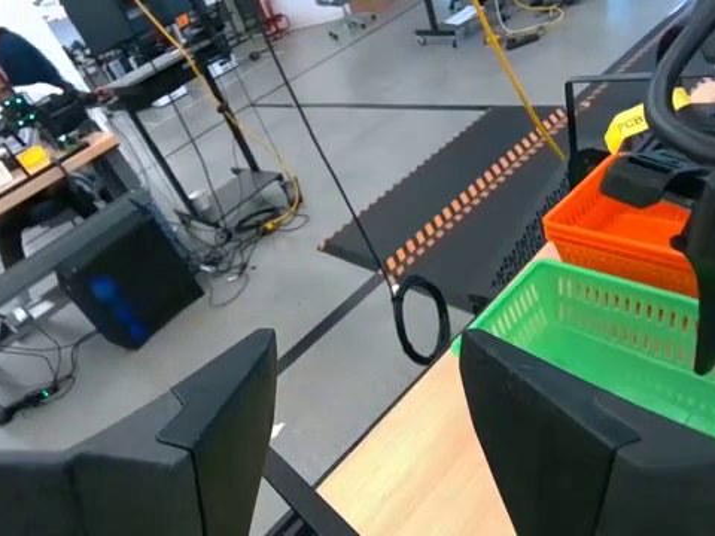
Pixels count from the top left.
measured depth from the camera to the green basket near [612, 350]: 0.37 m
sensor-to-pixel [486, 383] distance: 0.09 m
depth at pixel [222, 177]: 3.33 m
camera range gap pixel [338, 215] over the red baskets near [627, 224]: 2.25 m
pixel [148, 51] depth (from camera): 2.36 m
